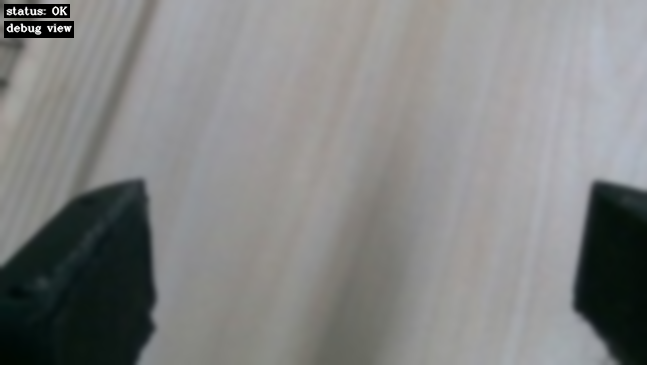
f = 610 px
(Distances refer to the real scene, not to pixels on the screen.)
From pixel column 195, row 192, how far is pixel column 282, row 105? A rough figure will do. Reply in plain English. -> Roughly 4 cm.
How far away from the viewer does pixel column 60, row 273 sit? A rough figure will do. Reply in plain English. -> About 7 cm from the camera.
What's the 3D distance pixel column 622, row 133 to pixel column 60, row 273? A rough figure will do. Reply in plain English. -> Around 17 cm, point to point.
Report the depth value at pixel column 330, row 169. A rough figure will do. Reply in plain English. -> The depth is 19 cm.
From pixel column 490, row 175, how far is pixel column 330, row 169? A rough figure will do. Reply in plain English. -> I'd say 5 cm.
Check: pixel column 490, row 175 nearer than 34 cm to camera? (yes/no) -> yes
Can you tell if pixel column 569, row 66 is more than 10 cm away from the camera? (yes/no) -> yes
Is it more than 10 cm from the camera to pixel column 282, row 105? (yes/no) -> yes
